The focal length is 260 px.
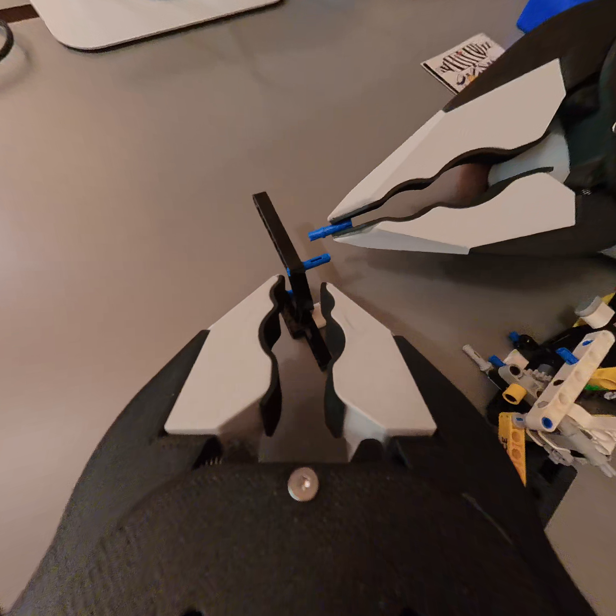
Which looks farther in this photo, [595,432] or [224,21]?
[224,21]

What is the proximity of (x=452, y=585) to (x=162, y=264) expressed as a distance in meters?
0.185

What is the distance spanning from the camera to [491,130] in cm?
10.6

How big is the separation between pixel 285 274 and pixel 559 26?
0.510ft

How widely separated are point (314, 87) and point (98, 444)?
1.011 feet

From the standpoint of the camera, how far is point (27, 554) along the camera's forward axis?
0.378ft

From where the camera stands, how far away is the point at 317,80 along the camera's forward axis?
23.7 centimetres

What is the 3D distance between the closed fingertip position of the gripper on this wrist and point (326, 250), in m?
0.041

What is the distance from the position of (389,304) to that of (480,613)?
147 millimetres

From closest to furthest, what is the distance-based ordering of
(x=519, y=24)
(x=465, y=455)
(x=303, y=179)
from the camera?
(x=465, y=455)
(x=303, y=179)
(x=519, y=24)

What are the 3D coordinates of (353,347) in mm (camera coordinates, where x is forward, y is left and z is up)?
(89, -15, -14)

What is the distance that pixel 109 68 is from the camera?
0.214 metres

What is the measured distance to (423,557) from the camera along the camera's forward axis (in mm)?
41

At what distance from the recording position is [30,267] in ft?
0.511

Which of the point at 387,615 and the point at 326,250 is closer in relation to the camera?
the point at 387,615

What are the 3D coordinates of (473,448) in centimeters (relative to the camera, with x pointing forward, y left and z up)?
(6.0, -3.8, -3.3)

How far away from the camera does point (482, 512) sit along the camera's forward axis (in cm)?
4.9

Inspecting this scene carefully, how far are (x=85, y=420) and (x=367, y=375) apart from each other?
0.490 ft

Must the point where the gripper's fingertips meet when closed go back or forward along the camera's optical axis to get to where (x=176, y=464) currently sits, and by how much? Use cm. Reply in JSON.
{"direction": "back", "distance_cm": 9.6}

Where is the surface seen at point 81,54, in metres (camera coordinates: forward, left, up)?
(0.216, 0.189, 0.212)

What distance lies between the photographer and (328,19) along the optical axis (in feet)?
0.881

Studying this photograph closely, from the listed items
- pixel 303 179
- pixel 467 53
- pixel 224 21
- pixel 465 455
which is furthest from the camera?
pixel 467 53

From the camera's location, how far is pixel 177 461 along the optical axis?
57mm

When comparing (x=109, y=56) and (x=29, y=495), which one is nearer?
(x=29, y=495)

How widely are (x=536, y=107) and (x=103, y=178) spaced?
247 mm

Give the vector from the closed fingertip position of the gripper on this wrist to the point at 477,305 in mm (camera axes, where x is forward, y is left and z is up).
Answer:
(27, -118, -13)

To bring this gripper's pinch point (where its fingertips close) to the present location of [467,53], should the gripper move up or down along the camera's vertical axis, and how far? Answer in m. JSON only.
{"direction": "up", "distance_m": 0.255}
